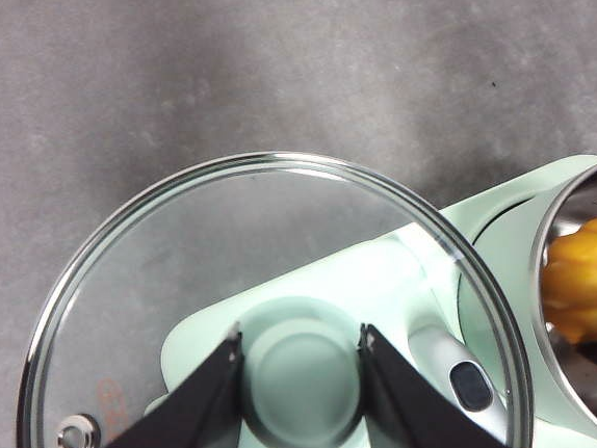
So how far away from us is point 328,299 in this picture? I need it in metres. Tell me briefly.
The camera is separated from point 328,299 by 0.278 metres.

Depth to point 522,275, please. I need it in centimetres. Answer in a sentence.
From the viewpoint of this photo, point 522,275 is 23.8 centimetres away.

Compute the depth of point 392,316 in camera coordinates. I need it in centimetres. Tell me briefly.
In camera coordinates, point 392,316 has a depth of 26.8 centimetres.

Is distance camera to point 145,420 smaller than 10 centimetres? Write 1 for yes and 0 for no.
1

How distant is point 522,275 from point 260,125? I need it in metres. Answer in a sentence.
A string stretched from point 260,125 to point 522,275 would measure 0.233 metres.

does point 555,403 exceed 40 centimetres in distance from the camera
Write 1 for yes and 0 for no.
0

